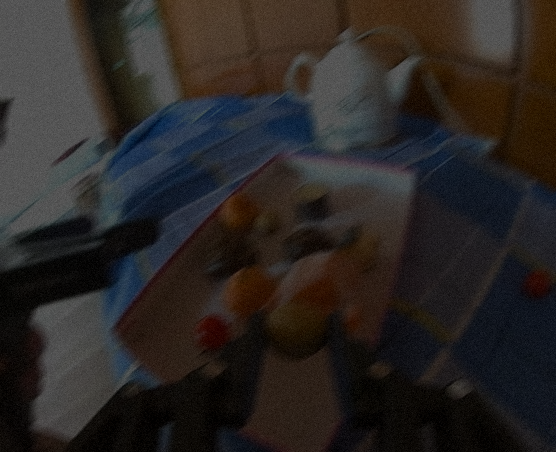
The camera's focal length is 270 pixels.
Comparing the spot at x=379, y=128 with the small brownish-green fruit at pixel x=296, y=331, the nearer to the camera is the small brownish-green fruit at pixel x=296, y=331.
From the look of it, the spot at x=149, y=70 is 129.9 inches from the camera.
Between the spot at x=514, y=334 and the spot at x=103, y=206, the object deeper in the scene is the spot at x=103, y=206.
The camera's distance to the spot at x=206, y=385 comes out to 2.6 inches.
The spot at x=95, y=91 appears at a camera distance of 73.3 inches.
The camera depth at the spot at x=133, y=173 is 21.1 inches.
